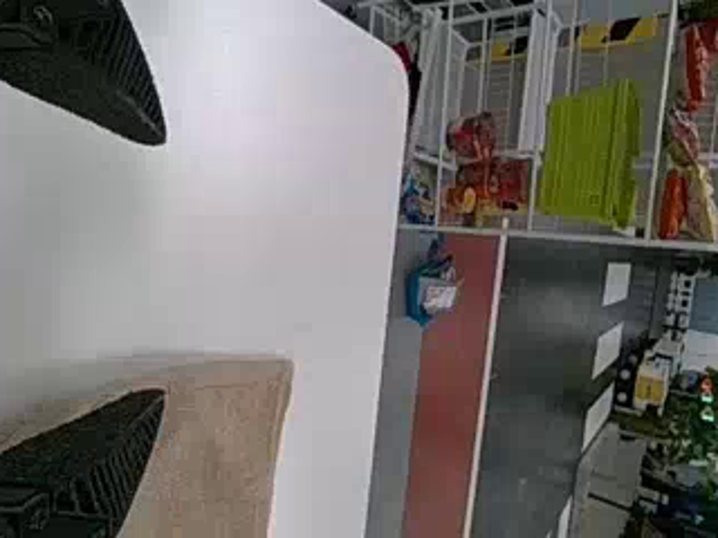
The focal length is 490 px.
| depth to the spot at pixel (584, 496) | 6.2 meters |
| camera-to-spot at pixel (611, 180) distance | 1.2 meters |
| the spot at pixel (470, 290) depth | 2.7 meters |
| d(the spot at pixel (584, 496), the spot at pixel (548, 285)) | 3.8 meters |
| depth of the spot at pixel (496, 494) | 3.5 meters |
| distance from camera to the spot at pixel (427, 460) | 2.6 meters |
| the spot at pixel (548, 285) depth value | 3.9 meters |
